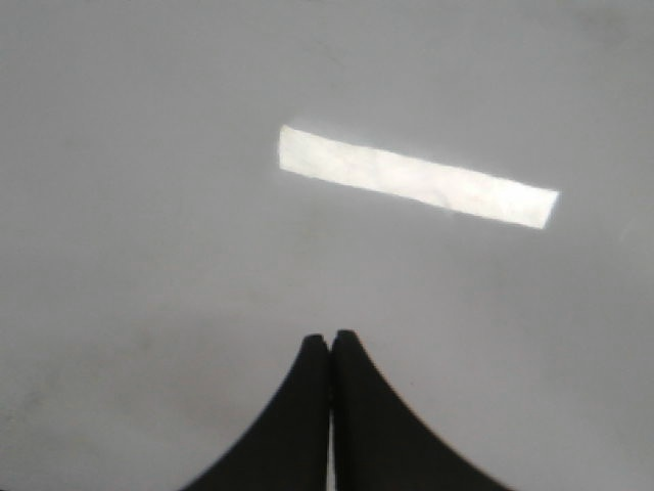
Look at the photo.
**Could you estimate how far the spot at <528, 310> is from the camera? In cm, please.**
20.7 cm

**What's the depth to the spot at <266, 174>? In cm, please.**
22.0 cm

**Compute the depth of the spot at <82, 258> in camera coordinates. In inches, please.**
8.1 in

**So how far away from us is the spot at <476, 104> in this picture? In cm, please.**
23.9 cm

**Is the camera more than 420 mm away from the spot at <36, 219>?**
no

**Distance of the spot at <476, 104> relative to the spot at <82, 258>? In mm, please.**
188 mm

